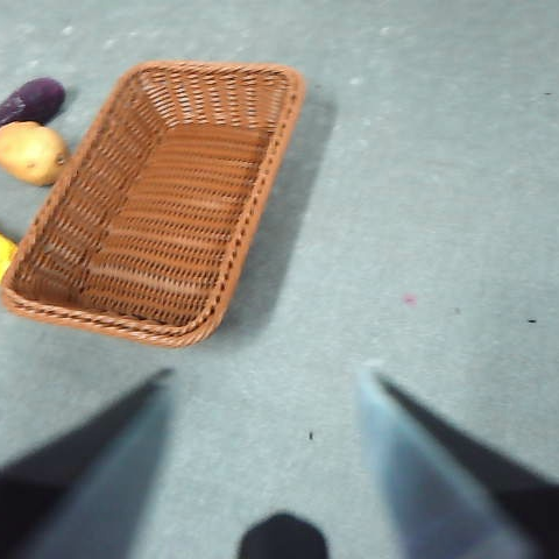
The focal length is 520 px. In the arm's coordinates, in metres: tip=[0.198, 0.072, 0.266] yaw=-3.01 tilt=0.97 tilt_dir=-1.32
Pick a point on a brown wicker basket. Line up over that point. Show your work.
Brown wicker basket: pixel (132, 253)
Spot straight below the gripper: (338, 532)
Error right in the image ≈ -0.171 m
Error up in the image ≈ 0.228 m
Image right, in the arm's axes = (cos(yaw), sin(yaw)) = (cos(-3.01), sin(-3.01)) = (-0.991, -0.131)
Image up, in the arm's axes = (-sin(yaw), cos(yaw)) = (0.131, -0.991)
Move = error right * image right + error up * image up = -0.171 * (-0.991, -0.131) + 0.228 * (0.131, -0.991) = (0.199, -0.204) m
New position = tip + move = (0.198, 0.072) + (0.199, -0.204) = (0.397, -0.132) m
Length of the move = sqrt(0.199^2 + (-0.204)^2) = 0.285 m
Lined up already (within 0.02 m)? 0.285 >= 0.02, so no
